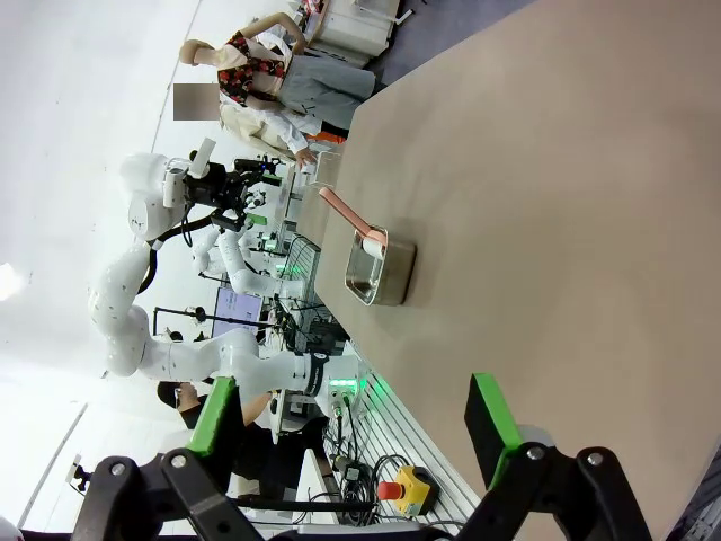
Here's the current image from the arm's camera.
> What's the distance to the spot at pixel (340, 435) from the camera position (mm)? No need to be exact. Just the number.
1160
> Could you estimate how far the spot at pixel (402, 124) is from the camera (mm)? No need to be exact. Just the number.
811
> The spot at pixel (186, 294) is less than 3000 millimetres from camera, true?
no
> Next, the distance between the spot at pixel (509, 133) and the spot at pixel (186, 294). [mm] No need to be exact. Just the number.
4385
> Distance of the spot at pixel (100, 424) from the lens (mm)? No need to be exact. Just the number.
3066
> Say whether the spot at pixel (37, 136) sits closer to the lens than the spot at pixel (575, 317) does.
no
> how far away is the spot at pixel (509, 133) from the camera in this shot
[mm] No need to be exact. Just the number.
459
